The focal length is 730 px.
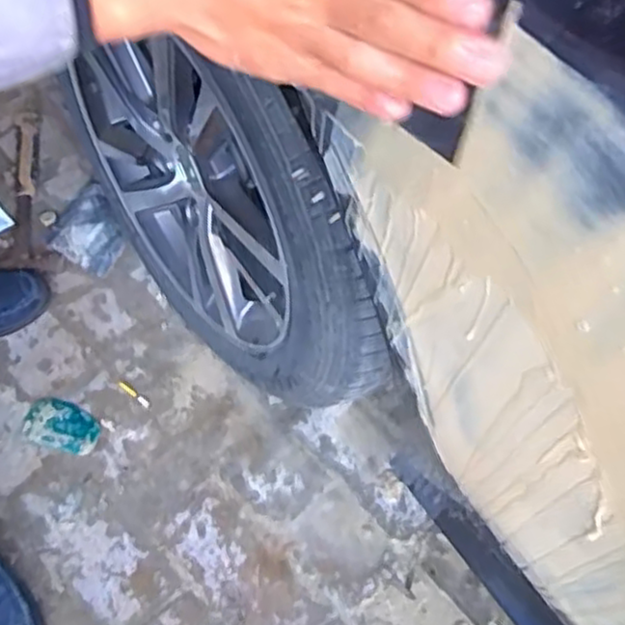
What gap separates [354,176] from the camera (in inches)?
16.30

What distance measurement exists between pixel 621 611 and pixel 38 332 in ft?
2.716

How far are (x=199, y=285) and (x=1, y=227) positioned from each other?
1.235ft

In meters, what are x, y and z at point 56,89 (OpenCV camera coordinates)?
(-0.437, -0.381, 1.237)

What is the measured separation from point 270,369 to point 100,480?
0.924 feet

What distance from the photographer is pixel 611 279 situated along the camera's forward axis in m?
0.310

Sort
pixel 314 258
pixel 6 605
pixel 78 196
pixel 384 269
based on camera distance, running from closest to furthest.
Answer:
pixel 384 269
pixel 314 258
pixel 6 605
pixel 78 196

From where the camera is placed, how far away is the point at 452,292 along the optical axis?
1.315 feet

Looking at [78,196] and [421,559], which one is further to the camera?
[78,196]

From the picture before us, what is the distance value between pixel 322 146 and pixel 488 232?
122 millimetres

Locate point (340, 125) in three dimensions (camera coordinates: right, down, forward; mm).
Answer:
(15, -101, 398)

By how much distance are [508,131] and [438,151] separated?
0.136 feet

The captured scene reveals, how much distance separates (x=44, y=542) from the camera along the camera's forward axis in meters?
0.869

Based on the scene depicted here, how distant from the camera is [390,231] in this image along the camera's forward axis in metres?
0.417

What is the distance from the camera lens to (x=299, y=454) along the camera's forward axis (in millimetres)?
972

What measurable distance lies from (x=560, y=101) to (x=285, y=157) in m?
0.308

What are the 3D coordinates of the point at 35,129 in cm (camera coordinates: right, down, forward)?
(-45.4, -29.9, 118.3)

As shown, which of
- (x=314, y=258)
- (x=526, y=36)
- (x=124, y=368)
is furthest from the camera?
(x=124, y=368)

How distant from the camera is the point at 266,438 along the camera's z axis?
3.203ft

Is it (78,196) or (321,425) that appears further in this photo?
(78,196)

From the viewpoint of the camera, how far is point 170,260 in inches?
39.27

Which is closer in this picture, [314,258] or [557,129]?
[557,129]

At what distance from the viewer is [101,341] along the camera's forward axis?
102.8 centimetres
